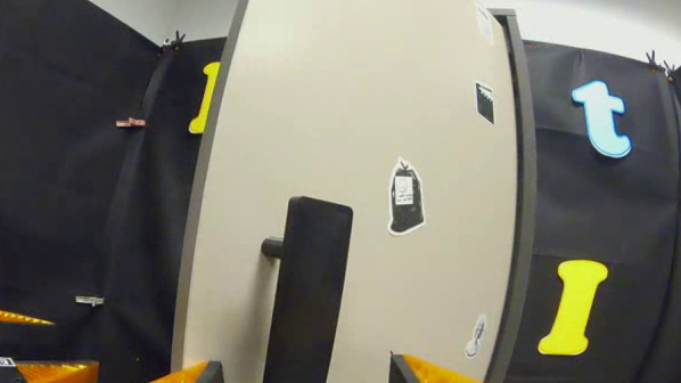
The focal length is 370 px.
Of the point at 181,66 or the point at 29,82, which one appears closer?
the point at 29,82

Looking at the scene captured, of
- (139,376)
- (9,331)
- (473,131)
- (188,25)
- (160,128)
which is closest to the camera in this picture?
(473,131)

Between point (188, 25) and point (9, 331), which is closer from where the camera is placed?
point (9, 331)

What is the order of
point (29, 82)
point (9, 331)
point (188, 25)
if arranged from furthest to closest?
point (188, 25)
point (29, 82)
point (9, 331)

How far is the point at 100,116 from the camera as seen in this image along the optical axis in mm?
960

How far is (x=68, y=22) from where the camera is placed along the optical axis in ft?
2.697

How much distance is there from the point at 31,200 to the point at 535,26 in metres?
1.627

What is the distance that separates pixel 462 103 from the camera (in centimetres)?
28.9

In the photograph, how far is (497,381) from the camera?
1.041 feet

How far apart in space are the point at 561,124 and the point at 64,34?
149.9cm

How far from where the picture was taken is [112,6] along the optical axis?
109.2cm

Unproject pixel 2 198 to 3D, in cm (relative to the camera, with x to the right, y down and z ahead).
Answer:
(-86.7, 1.7, 64.7)

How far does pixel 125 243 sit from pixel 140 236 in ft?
0.201

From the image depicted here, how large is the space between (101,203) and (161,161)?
24.4 centimetres

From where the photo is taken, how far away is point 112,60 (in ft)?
3.280

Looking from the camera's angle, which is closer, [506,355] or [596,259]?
[506,355]

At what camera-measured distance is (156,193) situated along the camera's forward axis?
3.267 feet

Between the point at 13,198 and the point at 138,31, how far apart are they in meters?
0.941

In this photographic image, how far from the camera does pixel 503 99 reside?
1.199 feet

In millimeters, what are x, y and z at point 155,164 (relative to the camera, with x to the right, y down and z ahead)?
(-570, -97, 1027)

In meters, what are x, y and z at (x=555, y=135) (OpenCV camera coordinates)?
(0.573, -0.168, 0.843)

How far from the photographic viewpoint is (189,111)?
3.506 feet

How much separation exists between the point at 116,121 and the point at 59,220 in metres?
0.421
